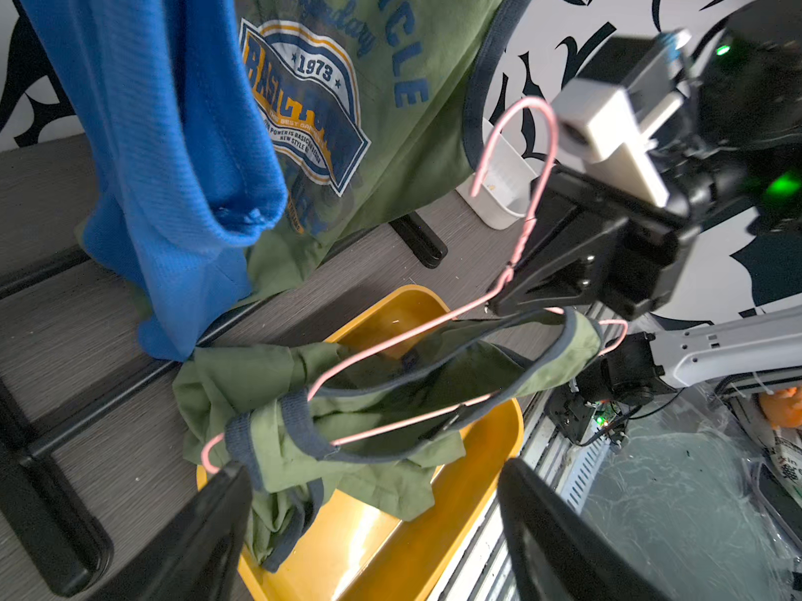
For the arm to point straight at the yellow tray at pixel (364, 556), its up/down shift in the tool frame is 13.2 inches down.
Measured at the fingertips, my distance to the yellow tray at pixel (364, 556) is 14.5 inches.
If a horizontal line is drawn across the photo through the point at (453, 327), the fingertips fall below it.
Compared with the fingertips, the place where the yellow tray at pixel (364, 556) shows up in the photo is lower.
